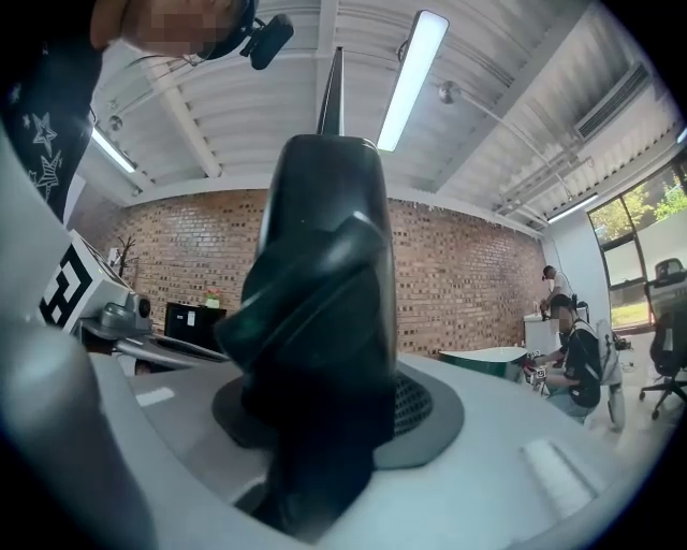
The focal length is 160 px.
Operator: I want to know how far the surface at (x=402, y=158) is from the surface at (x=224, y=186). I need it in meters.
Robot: about 1.94 metres
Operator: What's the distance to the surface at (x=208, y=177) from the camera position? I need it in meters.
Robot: about 1.44 metres
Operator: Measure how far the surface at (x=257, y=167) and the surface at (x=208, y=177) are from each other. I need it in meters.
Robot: about 0.62 metres
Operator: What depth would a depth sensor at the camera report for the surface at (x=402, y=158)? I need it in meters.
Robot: about 1.49 metres
